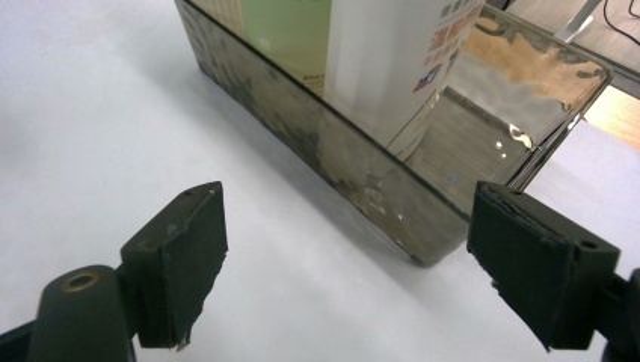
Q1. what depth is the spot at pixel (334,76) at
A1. ~0.17 m

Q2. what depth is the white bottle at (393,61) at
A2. ~0.14 m

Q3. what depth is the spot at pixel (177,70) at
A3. ~0.29 m

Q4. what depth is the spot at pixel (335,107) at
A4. ~0.18 m

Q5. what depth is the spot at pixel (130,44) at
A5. ~0.31 m

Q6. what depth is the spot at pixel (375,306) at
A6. ~0.20 m

